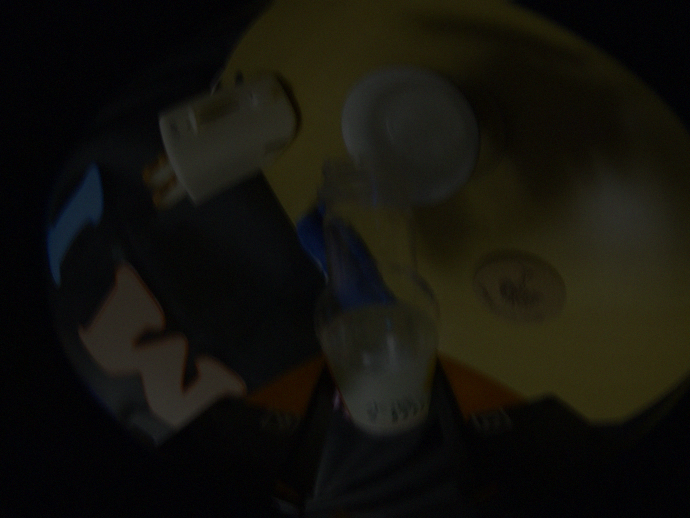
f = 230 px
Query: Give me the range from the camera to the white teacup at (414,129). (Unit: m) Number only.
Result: 0.110
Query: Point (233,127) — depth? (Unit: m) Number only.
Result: 0.188
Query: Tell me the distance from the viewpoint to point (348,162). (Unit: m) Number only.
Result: 0.081
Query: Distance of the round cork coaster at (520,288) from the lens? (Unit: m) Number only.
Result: 0.153
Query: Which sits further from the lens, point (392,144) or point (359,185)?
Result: point (392,144)
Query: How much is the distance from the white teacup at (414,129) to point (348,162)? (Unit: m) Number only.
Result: 0.064
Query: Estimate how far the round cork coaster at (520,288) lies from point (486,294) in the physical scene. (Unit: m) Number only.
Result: 0.042
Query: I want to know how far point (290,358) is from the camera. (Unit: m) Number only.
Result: 0.449
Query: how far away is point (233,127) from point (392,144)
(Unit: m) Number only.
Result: 0.182
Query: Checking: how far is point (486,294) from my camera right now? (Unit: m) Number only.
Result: 0.192
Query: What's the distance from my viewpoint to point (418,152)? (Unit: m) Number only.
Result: 0.117
